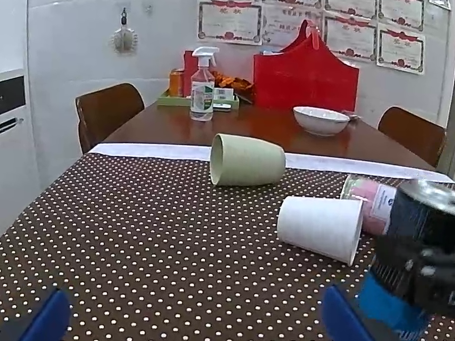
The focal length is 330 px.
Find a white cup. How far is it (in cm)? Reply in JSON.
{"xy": [323, 226], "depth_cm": 31.2}
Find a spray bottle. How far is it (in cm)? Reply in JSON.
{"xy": [204, 81], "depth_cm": 88.3}
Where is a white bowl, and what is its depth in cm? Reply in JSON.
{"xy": [320, 121], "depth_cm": 81.1}
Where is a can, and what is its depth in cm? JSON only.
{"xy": [432, 214], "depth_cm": 15.6}
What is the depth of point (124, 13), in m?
1.242
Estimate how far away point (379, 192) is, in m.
0.354
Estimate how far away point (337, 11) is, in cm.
115.2
